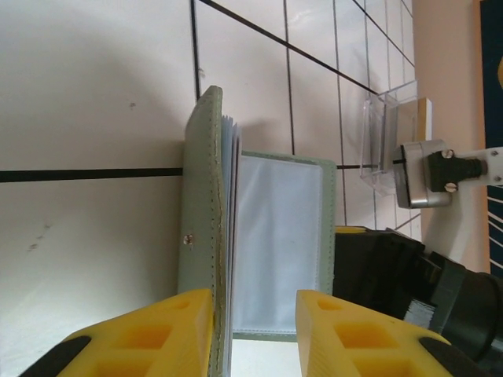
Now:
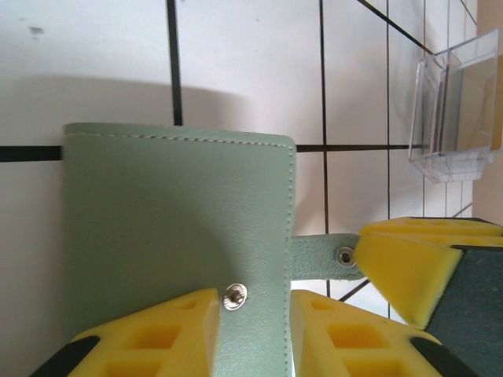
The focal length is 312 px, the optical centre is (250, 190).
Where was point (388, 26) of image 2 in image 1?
[339, 77]
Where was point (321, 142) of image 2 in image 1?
hidden
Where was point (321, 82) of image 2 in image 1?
[290, 121]
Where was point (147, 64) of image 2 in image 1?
[184, 116]
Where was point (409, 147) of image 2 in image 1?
[360, 166]
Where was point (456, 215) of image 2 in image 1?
[406, 224]
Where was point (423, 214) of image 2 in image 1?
[375, 220]
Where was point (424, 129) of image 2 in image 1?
[372, 153]
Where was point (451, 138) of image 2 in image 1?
[391, 160]
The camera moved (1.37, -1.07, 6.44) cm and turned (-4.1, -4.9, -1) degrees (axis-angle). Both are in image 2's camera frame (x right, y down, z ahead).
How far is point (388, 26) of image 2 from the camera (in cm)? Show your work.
Match in image 1: (339, 77)
Lens distortion: small
Without the rotation = (339, 77) rotated by (4.1, 4.9, 1) degrees = (374, 49)
Shift in y = 49 − 26 = 23 px
Pixels from centre = 49 − 190 = -141 px
Depth = (focal length × move down − pixels from centre × move ahead) / shift = (312 × (-1.07) − (-141) × 6.44) / 23 = (-333.84 − (-908.04)) / 23 = 574.2 / 23 = 25.0 cm
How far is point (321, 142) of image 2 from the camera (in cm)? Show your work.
Match in image 1: hidden, so can't triangulate
Depth ≈ 18.0 cm
